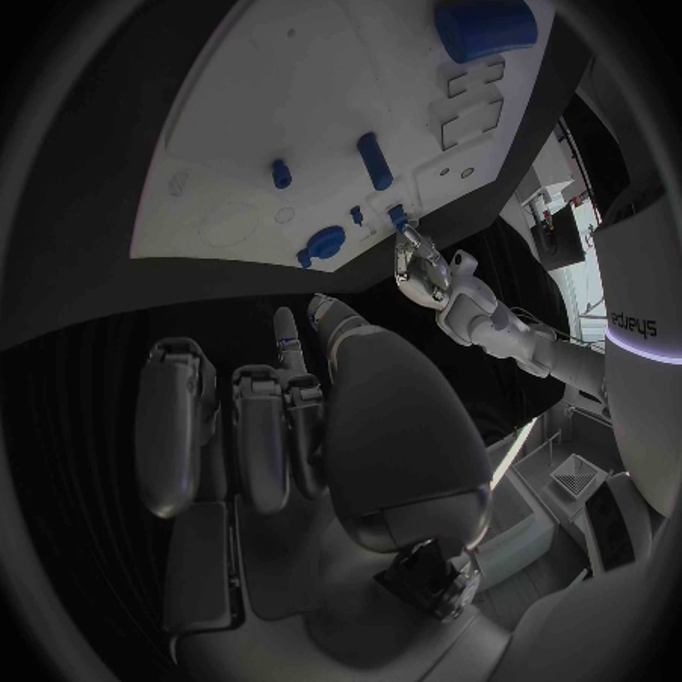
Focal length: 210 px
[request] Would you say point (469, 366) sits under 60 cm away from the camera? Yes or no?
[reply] no
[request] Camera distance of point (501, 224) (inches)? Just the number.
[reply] 45.1
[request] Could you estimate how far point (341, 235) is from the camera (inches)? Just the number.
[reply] 11.3
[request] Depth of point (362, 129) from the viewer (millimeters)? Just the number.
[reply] 123
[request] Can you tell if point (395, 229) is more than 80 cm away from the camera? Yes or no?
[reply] no
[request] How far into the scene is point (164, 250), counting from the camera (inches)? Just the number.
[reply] 5.8
